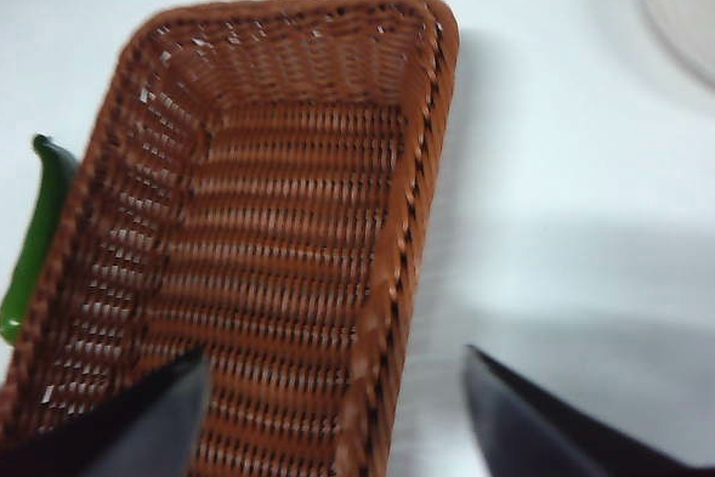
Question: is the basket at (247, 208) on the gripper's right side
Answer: Nope.

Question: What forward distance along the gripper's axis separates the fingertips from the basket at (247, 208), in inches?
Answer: About 9 inches.

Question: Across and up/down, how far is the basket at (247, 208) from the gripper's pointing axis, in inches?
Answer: 2 inches left, then 1 inch down.

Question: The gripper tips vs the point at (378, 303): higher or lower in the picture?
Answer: In the picture, the gripper tips appear lower than the point at (378, 303).

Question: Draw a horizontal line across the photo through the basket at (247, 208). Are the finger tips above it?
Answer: Nope.

